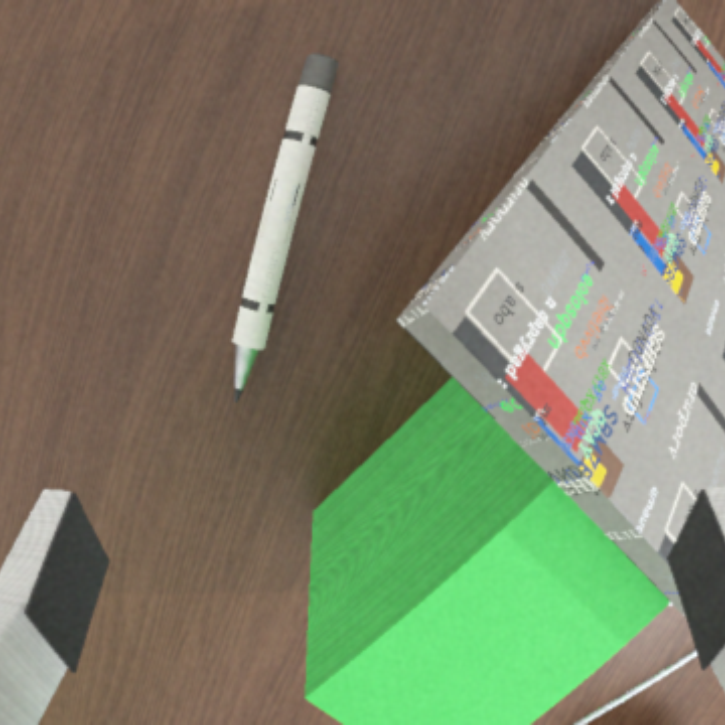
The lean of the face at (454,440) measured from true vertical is 0 deg.
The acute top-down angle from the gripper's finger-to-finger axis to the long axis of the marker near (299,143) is 75 deg.
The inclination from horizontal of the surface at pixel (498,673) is 0 deg.
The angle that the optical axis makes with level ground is 79 deg.
